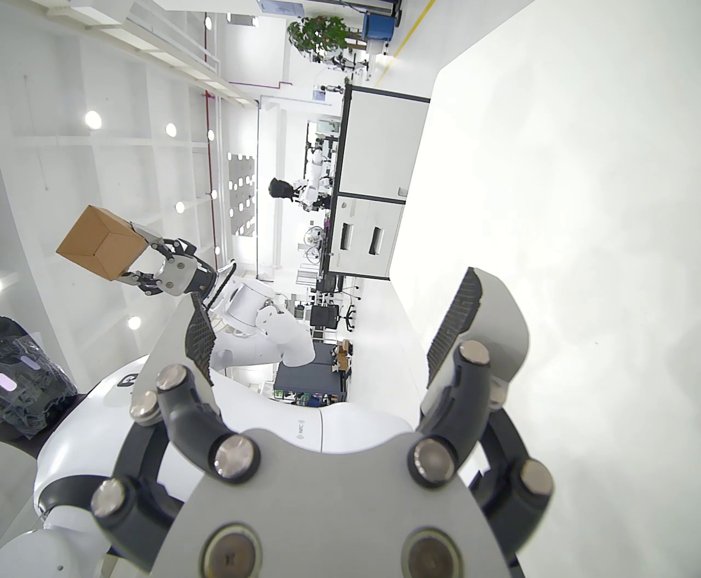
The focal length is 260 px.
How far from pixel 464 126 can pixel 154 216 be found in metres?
5.75

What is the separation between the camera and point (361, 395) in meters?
4.06

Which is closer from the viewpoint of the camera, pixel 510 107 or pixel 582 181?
pixel 582 181

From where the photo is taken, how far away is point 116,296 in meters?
4.25

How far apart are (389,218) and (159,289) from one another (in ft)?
2.80

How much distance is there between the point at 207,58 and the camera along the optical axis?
18.227ft

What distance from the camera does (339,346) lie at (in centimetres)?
547.3

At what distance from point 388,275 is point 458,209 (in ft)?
2.33

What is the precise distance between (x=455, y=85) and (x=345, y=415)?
0.73 m

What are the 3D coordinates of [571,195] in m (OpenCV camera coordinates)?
(0.236, -0.088, 0.249)

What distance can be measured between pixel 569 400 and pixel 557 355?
4.2 cm

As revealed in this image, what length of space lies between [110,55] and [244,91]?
318.9 centimetres

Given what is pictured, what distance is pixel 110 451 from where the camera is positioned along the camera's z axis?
1.103ft

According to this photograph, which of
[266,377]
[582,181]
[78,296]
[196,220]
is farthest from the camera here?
[266,377]

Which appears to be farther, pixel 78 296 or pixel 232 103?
pixel 232 103

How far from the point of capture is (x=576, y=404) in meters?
0.22

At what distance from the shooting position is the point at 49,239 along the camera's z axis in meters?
3.11

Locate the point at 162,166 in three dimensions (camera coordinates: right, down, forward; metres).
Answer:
(-3.324, -2.186, 4.871)

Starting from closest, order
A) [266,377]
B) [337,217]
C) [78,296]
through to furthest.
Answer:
[337,217]
[78,296]
[266,377]

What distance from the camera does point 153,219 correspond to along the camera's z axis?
15.734 feet

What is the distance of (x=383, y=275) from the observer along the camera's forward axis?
1192 mm

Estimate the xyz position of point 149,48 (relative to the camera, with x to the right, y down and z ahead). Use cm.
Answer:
(-299.0, -373.7, 387.2)

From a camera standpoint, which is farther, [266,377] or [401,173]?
[266,377]
